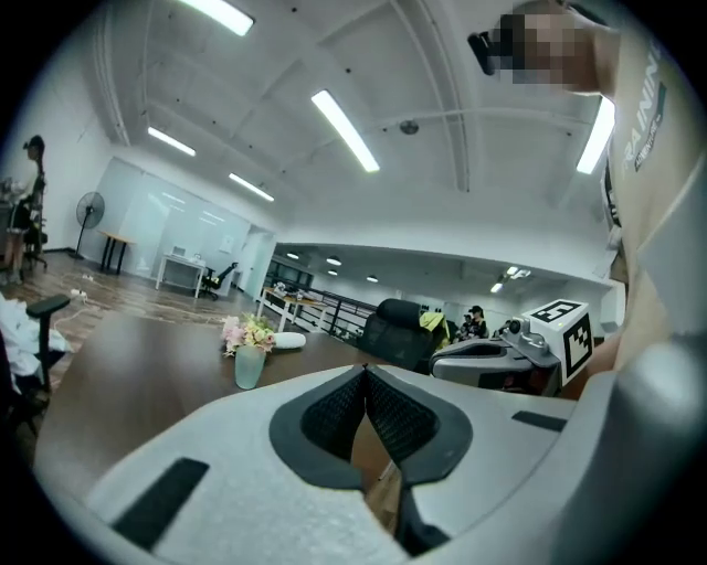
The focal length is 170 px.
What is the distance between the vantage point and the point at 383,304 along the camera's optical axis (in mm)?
1222

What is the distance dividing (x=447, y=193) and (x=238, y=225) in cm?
541.9

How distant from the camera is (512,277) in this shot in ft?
12.732

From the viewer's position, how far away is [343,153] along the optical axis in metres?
2.821

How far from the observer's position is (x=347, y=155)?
282.5cm

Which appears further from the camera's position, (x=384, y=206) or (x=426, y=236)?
(x=384, y=206)

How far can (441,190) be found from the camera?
8.854ft

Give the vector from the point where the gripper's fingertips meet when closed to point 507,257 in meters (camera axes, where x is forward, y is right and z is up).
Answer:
(1.864, 2.209, 0.417)

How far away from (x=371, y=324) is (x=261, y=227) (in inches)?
207.31

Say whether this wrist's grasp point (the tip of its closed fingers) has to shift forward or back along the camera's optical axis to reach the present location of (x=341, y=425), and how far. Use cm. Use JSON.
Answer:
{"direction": "back", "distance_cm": 3.6}

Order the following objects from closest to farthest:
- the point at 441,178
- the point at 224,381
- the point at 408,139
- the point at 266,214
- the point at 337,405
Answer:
the point at 337,405, the point at 224,381, the point at 408,139, the point at 441,178, the point at 266,214

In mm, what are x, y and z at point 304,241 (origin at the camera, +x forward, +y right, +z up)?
(4448, -1481, 1143)

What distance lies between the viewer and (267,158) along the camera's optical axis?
10.807 feet

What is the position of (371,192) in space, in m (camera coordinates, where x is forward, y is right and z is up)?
(3.510, 0.316, 2.034)

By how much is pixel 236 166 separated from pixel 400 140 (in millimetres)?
4398

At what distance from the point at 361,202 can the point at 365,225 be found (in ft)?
2.116

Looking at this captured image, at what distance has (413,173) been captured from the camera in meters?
2.777

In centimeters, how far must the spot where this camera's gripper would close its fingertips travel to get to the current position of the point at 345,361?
76.3

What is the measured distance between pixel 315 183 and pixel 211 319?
390.5 cm

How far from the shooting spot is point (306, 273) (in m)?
5.493

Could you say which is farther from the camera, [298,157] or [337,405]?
[298,157]

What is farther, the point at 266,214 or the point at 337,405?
the point at 266,214

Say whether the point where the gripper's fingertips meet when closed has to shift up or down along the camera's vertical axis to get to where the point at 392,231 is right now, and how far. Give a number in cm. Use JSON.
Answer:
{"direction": "up", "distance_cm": 103.3}

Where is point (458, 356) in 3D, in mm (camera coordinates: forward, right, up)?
(152, 107, -79)

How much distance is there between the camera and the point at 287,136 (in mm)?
2586

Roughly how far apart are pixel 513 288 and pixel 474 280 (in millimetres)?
1353

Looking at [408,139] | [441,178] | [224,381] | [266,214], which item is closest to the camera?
[224,381]
